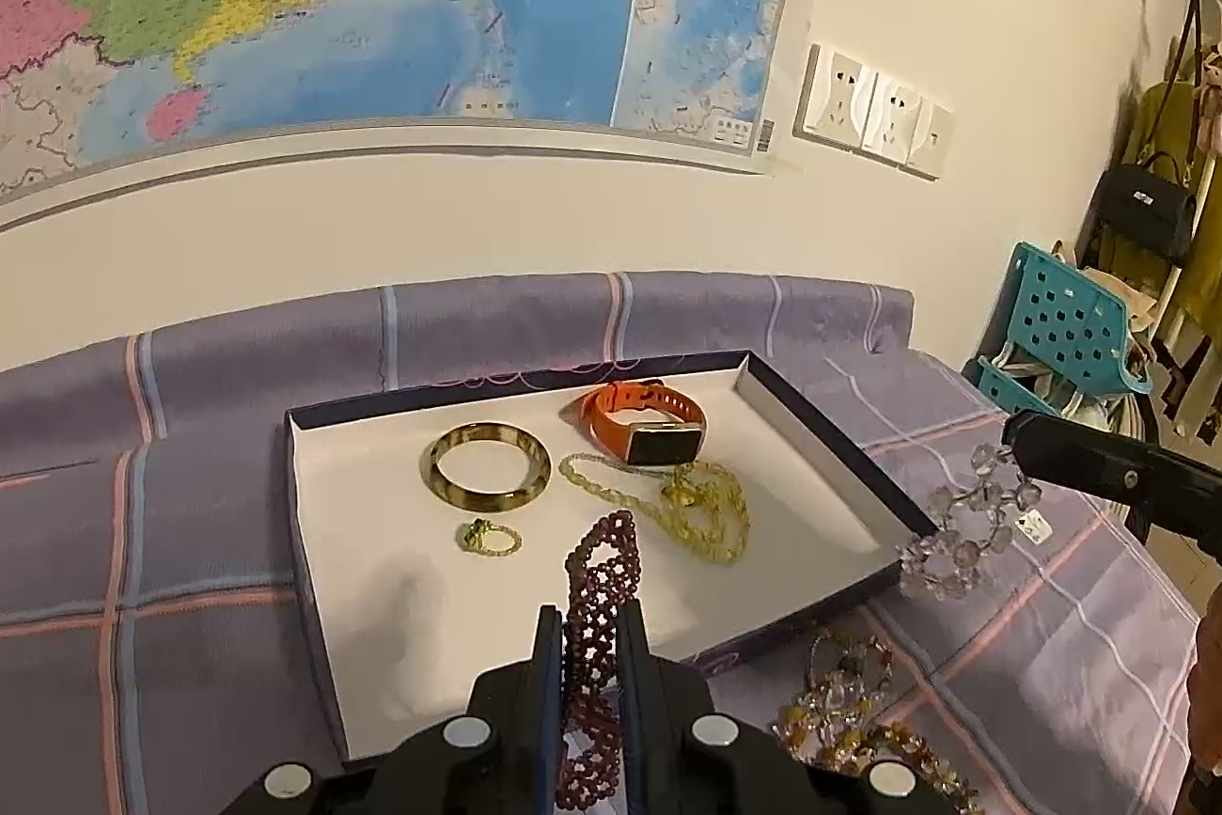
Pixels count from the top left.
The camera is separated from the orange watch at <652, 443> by 30.6 cm.
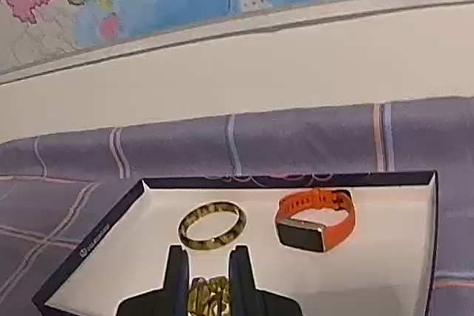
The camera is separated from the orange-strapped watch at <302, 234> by 34.4 cm.
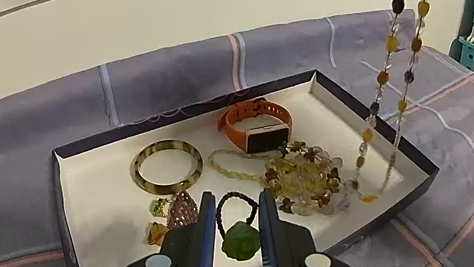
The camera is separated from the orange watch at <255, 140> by 29.9 cm.
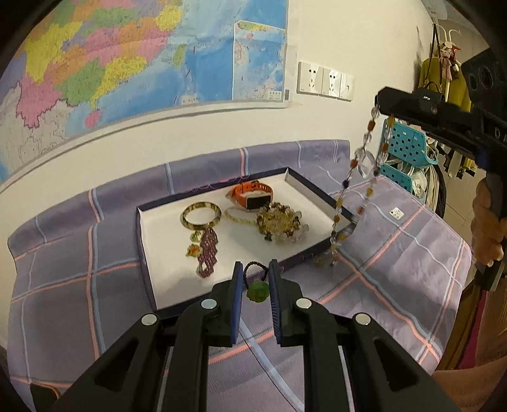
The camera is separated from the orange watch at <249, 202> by 31.1 cm.
